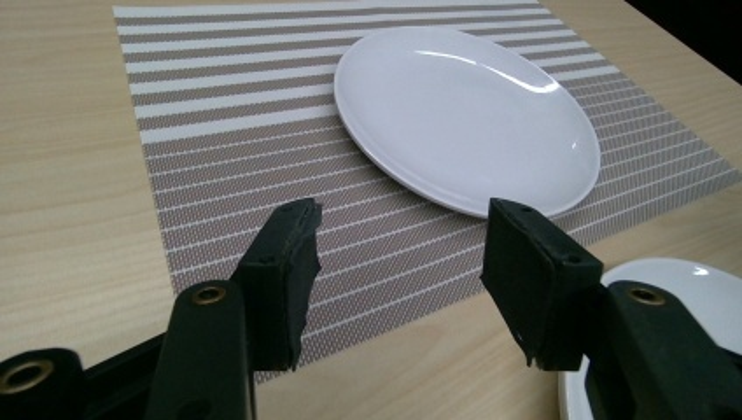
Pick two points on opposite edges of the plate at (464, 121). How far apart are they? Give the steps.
Physical size ≈ 19.9 cm
Edge pixels: (340, 60), (592, 186)
Apparent size = sqrt((592 - 340)^2 + (186 - 60)^2) = 282 px
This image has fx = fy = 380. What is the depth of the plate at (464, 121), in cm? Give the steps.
Depth = focal length * physical size / apparent size = 380 * 19.9 / 282 = 26.8 cm
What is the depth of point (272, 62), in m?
0.289
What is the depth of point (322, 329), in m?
0.182
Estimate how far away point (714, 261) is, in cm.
27.1
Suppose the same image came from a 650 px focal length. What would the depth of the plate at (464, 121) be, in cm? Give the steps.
Depth = focal length * physical size / apparent size = 650 * 19.9 / 282 = 45.9 cm
